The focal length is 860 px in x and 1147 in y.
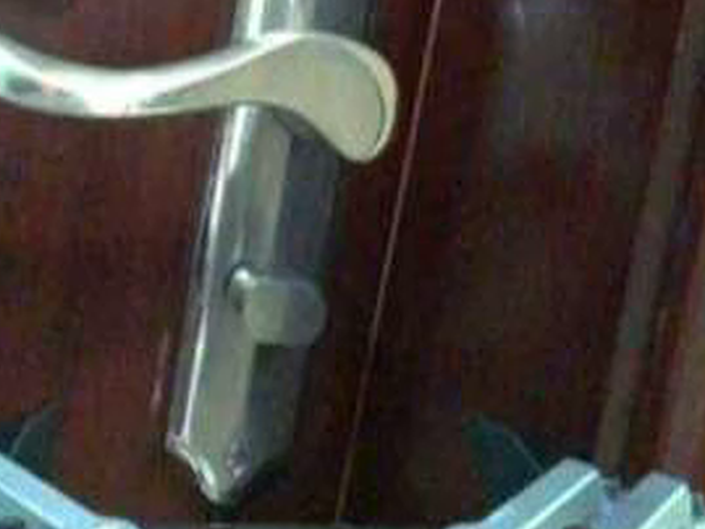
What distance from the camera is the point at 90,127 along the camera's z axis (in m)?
0.249

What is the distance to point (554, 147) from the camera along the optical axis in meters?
0.244

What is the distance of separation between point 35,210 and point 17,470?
116 millimetres

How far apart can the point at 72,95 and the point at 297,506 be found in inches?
5.94

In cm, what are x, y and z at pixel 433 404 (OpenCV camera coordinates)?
(2.4, 3.3, 27.9)

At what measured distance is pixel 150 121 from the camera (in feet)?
0.842

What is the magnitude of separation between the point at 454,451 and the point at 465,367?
2.0 cm

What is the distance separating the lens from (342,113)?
23.0 centimetres

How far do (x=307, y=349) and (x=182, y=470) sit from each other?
51 millimetres

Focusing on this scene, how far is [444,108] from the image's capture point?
287mm

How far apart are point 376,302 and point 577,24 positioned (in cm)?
10.1

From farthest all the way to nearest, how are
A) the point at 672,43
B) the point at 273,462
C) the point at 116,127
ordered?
1. the point at 273,462
2. the point at 116,127
3. the point at 672,43

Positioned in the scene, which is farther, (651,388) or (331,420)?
(331,420)

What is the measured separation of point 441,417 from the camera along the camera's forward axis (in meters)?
0.276

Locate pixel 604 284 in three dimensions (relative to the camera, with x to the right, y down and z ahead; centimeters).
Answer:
(6.2, 0.3, 22.7)

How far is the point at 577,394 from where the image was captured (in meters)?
0.230

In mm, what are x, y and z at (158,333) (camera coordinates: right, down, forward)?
(-63, 17, 271)

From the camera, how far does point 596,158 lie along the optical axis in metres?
0.231

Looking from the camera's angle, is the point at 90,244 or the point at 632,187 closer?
the point at 632,187

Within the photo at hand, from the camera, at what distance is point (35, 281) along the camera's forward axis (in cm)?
25.2

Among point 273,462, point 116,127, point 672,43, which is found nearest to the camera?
point 672,43

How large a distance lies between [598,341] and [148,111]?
12.1 centimetres
